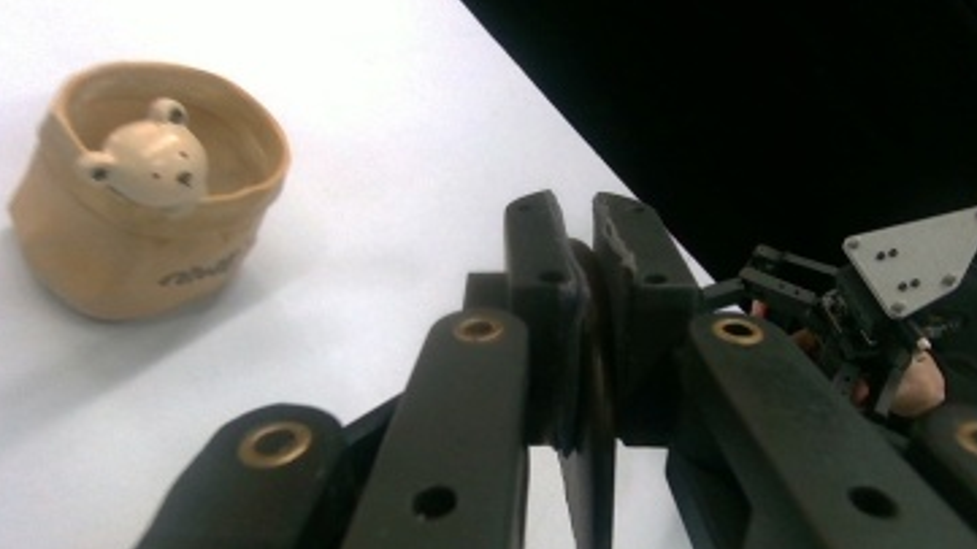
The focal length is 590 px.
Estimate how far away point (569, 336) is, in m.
0.090
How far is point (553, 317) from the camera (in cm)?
8.9
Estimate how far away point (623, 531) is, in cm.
35.4
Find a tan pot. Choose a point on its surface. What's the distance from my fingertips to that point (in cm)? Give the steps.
Where the fingertips would meet: at (561, 275), depth ≈ 10.8 cm
Tan pot: at (112, 252), depth ≈ 20.7 cm
Forward = object depth − fingertip depth = 20.7 − 10.8 = 9.9 cm
Right of the fingertips ≈ -15.5 cm
Down from the fingertips ≈ -1.2 cm
Straight-line distance = √(forward² + right² + down²) = √(9.9² + (-15.5)² + (-1.2)²) = 18.4 cm
